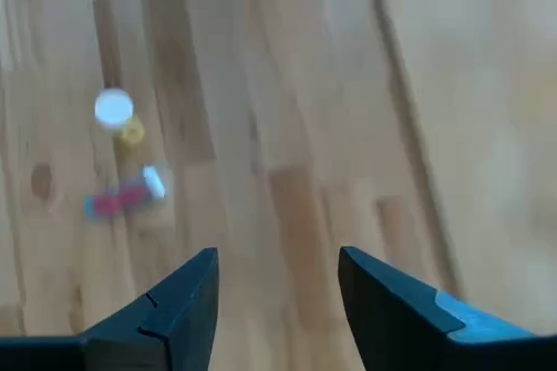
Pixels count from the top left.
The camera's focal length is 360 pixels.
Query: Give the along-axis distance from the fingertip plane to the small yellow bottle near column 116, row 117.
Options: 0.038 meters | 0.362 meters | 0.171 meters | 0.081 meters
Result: 0.171 meters
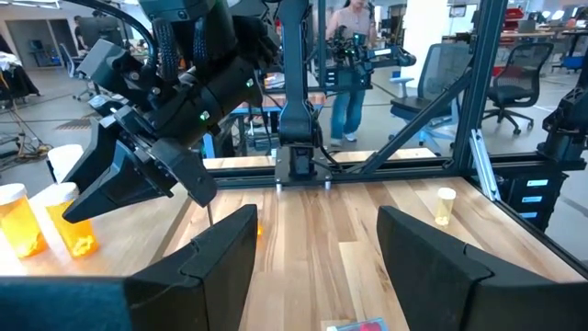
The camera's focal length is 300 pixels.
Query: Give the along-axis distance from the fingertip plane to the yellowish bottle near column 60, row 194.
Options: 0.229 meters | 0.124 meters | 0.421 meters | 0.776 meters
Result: 0.124 meters
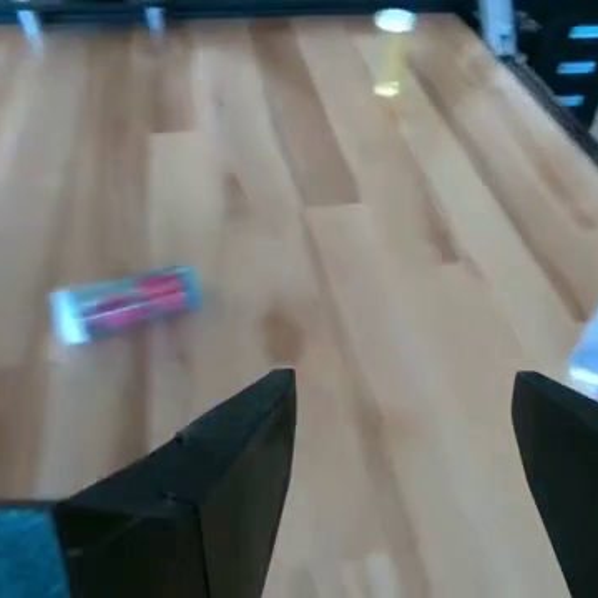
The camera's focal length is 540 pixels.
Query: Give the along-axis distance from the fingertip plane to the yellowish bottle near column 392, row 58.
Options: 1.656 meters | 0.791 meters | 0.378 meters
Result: 0.378 meters
